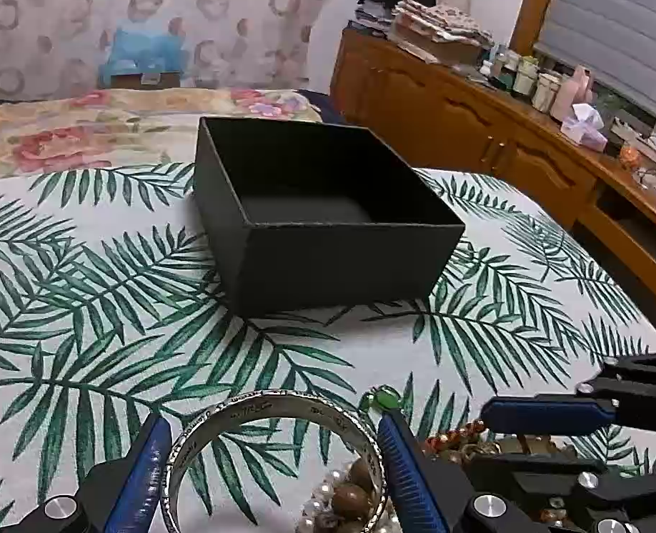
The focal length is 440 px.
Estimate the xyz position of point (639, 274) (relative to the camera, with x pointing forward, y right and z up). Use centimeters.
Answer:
(101.1, 88.3, 0.3)

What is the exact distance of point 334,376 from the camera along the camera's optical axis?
207 millimetres

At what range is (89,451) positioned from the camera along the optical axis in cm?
14.1

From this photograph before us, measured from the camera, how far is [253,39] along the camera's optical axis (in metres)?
1.899

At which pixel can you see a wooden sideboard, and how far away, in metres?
(528, 161), 1.314 metres

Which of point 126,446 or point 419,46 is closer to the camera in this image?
point 126,446

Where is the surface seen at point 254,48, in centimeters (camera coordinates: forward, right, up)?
(192.6, -32.7, 106.1)

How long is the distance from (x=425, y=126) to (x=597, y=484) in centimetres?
175.1

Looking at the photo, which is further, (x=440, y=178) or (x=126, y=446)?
(x=440, y=178)

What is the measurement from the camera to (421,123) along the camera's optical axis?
1734mm

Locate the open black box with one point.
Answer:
(327, 223)

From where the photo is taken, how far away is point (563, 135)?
1235 millimetres

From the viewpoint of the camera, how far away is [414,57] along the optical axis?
5.628ft

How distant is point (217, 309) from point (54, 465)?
11.3 centimetres

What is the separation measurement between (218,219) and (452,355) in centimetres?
15.1

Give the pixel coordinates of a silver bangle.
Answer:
[246, 414]

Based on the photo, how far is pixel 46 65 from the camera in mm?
1513

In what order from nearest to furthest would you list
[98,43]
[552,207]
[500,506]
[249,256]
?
[500,506] → [249,256] → [552,207] → [98,43]

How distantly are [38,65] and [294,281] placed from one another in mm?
1999

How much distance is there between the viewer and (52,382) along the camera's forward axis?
6.22 inches
